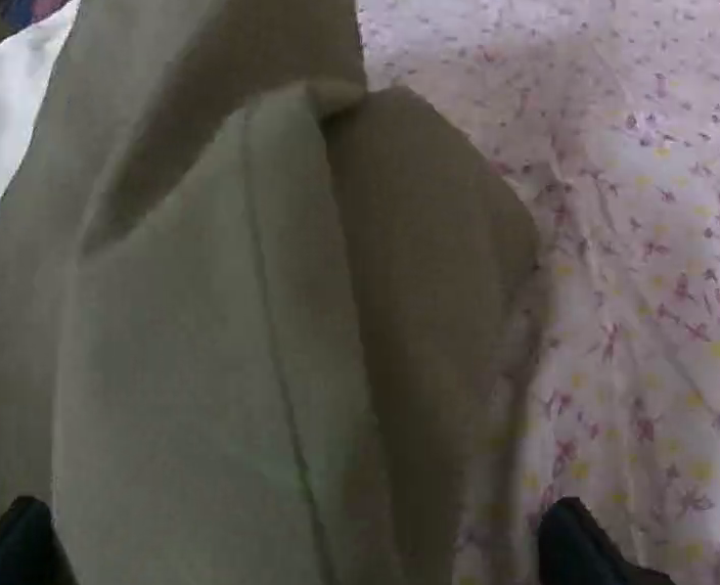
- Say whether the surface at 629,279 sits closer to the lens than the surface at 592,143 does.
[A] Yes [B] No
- A
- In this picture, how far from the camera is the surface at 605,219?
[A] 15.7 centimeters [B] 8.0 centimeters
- A
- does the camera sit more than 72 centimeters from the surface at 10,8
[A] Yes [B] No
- A
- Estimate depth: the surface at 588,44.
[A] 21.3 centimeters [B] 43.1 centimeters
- A
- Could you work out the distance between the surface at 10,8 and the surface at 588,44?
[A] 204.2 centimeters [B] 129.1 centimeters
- B
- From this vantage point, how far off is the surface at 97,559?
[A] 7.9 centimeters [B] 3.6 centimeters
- A
